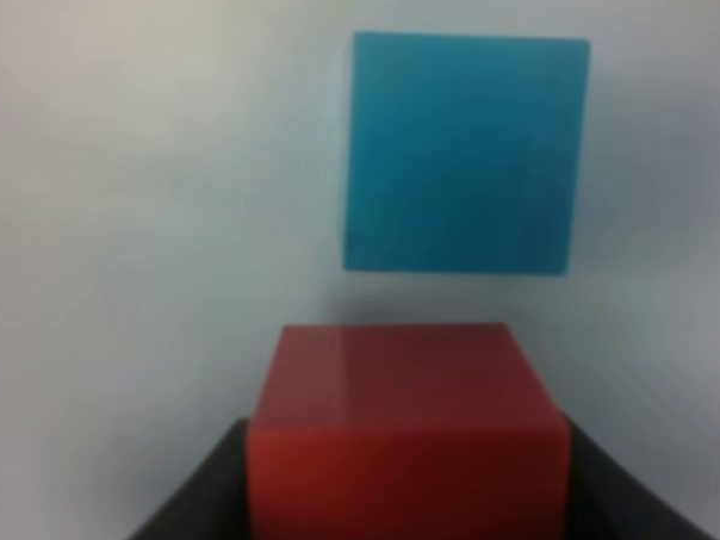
Quick sanity check: the spot at column 461, row 151 more than 8 centimeters out from the camera?
Answer: Yes
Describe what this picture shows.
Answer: A red block sits between dark gripper parts at the bottom of the view, with a blue square beyond it on a pale greyish surface.
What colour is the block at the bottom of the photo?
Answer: Dark red
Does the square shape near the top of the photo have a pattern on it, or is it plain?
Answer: It looks plain, with no pattern on it.
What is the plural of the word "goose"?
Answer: The plural of "goose" is "geese".
Given point column 491, row 433 and point column 144, row 53, return the one closer to the camera.
Answer: Measured from the camera, the closer of point column 491, row 433 and point column 144, row 53 is point column 491, row 433.
